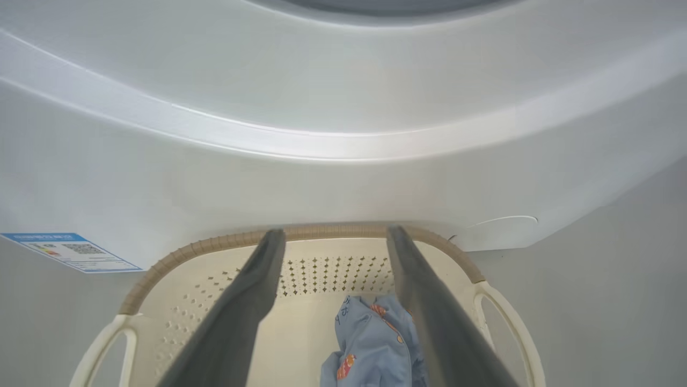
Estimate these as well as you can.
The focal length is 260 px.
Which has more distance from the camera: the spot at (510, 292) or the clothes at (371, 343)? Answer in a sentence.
From the camera's viewpoint, the farther of the clothes at (371, 343) and the spot at (510, 292) is the spot at (510, 292).

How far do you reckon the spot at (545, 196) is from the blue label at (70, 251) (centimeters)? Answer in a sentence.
Measured point to point, the spot at (545, 196) and the blue label at (70, 251) are 46.3 cm apart.

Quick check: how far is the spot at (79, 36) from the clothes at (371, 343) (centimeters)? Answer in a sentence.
The actual distance between the spot at (79, 36) and the clothes at (371, 343) is close to 27.0 cm.

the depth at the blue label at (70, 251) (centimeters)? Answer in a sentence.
The range from the camera to the blue label at (70, 251) is 23.3 cm.

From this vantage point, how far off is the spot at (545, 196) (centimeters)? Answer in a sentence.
From where the picture was taken, the spot at (545, 196) is about 25.6 cm away.

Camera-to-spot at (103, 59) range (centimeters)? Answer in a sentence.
The camera is separated from the spot at (103, 59) by 11.3 cm.

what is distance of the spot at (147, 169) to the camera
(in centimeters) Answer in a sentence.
The z-distance from the camera to the spot at (147, 169) is 15.3 cm.

